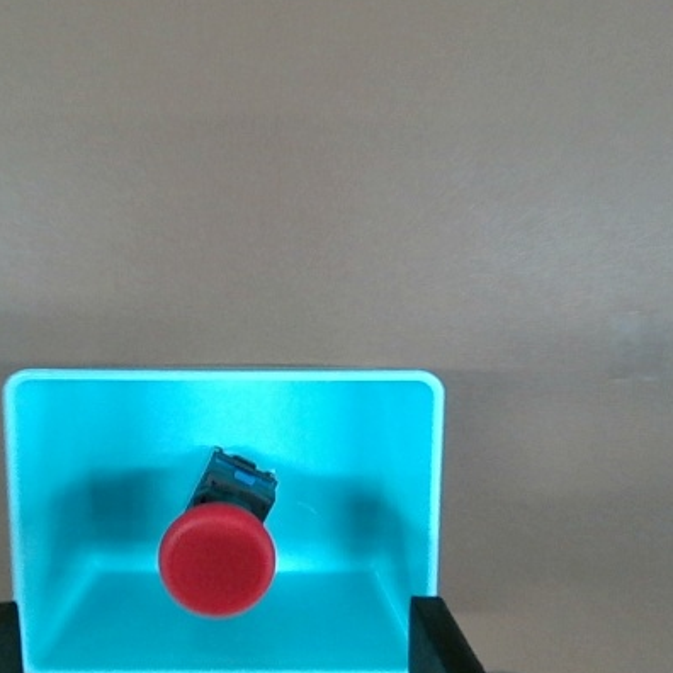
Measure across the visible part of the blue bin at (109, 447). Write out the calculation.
Real span ≈ 14.4 cm
Endpoints: (11, 525), (437, 525)
Span in the image = 437 − 11 = 426 px
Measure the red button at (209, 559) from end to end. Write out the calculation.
Real span ≈ 3.7 cm
Endpoints: (158, 559), (274, 559)
Span in the image = 274 − 158 = 116 px
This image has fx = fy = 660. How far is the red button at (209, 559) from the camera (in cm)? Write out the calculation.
Distance = focal length × real span ÷ span in the image = 660 × 3.7 ÷ 116 = 21.1 cm
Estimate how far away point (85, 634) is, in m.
0.25
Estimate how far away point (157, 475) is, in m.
0.29
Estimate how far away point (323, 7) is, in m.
0.27
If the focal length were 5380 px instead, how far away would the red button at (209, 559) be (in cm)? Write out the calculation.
Distance = focal length × real span ÷ span in the image = 5380 × 3.7 ÷ 116 = 171.6 cm
